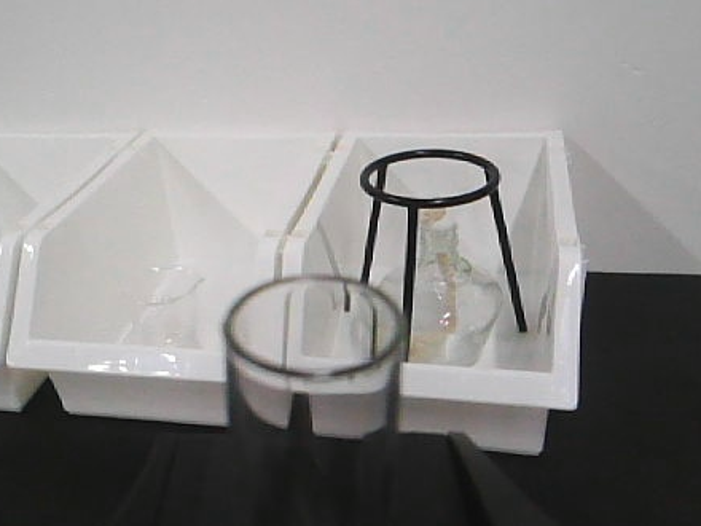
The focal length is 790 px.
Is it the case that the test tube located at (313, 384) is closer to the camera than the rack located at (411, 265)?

Yes

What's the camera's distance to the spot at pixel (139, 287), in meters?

0.57 m

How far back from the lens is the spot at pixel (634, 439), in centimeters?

45 cm

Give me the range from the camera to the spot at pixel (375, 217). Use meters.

0.51 m

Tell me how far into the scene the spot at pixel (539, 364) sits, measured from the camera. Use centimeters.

45 cm

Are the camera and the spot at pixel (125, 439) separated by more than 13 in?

Yes

